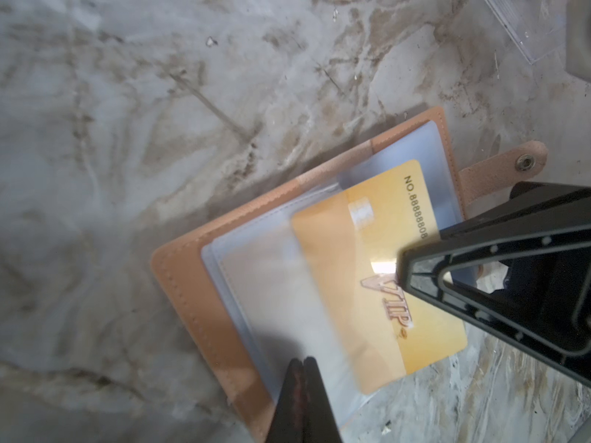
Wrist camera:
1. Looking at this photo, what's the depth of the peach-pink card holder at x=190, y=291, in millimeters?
Close to 83 millimeters.
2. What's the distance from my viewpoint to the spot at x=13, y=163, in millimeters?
Its depth is about 71 millimeters.
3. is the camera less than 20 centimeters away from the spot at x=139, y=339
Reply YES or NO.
YES.
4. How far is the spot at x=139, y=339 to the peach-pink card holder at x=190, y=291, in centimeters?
~2.1 centimeters
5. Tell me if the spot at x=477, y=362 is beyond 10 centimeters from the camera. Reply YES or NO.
YES.
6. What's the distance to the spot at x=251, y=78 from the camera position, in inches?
It's 4.0 inches away.
